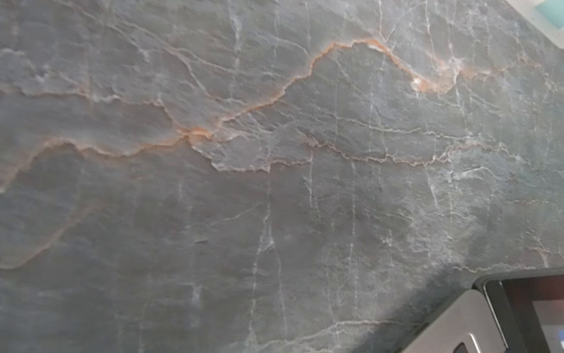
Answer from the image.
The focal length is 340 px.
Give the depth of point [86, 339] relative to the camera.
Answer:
0.10 metres from the camera.
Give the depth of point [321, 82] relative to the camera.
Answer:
0.13 metres from the camera.
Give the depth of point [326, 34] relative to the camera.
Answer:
0.13 metres from the camera.
